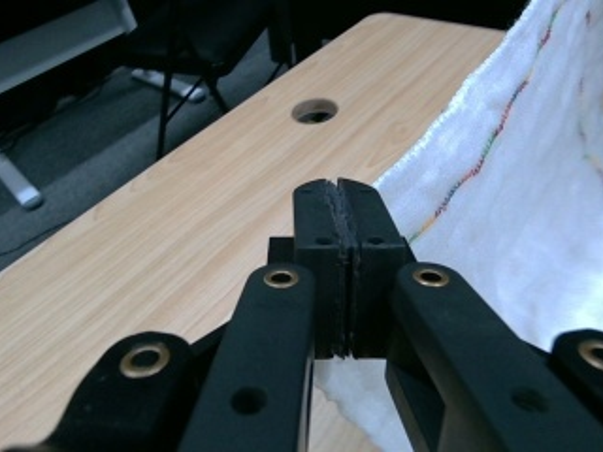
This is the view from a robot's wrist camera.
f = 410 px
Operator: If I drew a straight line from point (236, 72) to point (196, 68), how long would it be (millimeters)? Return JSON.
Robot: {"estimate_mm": 800}
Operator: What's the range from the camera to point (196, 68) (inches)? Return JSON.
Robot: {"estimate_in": 44.7}
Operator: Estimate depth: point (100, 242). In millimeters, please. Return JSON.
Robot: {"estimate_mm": 344}
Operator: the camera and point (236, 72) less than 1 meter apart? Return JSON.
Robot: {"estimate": false}
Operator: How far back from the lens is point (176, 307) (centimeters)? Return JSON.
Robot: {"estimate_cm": 28.8}
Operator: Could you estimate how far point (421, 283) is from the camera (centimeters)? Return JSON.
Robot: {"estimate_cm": 7.6}
